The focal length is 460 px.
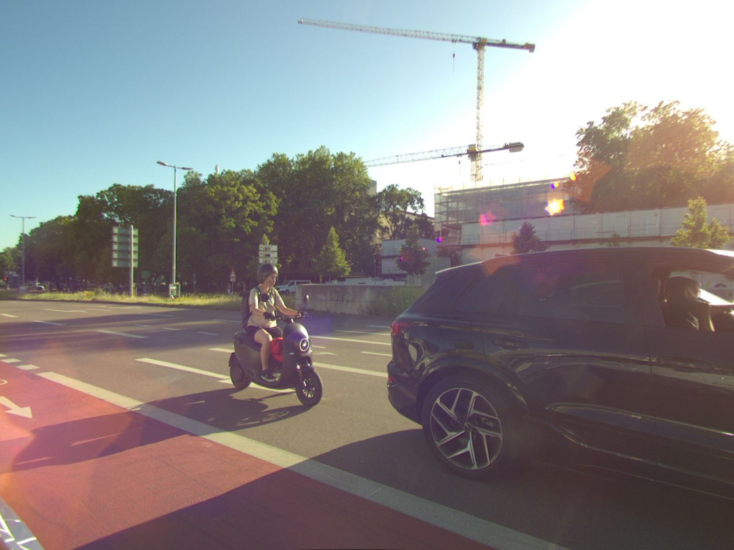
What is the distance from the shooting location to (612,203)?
53.1 meters

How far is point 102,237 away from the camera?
77.5 metres

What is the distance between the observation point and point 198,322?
16.2 m

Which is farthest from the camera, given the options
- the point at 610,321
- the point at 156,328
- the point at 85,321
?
the point at 85,321

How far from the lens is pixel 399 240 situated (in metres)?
72.5

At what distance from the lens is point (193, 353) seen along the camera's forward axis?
9.38 meters

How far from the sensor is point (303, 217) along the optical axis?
7279cm

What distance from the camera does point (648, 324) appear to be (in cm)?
282

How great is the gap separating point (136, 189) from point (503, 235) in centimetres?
5787

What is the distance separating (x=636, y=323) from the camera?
287 centimetres

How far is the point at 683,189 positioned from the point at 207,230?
56454mm

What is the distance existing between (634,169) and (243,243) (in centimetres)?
5188

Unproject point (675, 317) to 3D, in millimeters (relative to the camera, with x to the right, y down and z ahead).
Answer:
(1822, 244, 2776)

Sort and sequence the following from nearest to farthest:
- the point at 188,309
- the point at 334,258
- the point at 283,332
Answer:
1. the point at 283,332
2. the point at 188,309
3. the point at 334,258

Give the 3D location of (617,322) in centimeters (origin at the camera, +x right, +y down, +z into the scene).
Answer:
(154, 29, 287)

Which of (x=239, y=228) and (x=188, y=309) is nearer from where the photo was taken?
(x=188, y=309)

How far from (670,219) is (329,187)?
50.7 metres

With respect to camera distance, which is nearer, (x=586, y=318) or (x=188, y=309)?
(x=586, y=318)

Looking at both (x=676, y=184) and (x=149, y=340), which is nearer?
(x=149, y=340)

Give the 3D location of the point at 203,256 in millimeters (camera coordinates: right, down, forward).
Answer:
(-21773, -2428, 60022)

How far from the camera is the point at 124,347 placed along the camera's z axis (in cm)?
1019

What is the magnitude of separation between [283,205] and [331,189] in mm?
8761

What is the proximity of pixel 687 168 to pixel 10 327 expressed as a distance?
184ft
